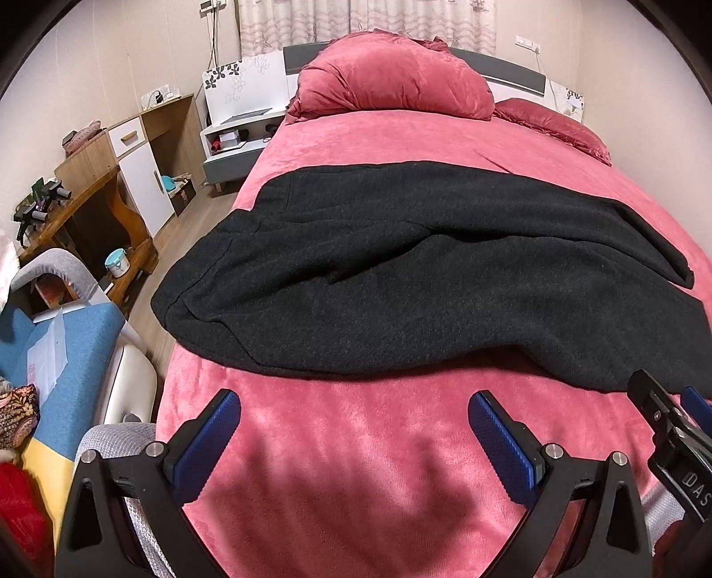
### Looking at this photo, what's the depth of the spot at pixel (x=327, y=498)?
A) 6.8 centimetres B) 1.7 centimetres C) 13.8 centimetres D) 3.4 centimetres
C) 13.8 centimetres

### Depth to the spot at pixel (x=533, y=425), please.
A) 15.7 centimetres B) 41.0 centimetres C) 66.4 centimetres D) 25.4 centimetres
A) 15.7 centimetres

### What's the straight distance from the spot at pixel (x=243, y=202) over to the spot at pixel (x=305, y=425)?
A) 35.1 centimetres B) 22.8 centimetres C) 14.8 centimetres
A) 35.1 centimetres

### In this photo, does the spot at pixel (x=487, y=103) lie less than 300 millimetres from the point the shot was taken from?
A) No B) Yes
A) No

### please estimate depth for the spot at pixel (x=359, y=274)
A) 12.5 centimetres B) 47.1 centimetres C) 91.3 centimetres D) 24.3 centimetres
D) 24.3 centimetres

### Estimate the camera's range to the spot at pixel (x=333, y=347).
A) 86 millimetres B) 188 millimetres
B) 188 millimetres

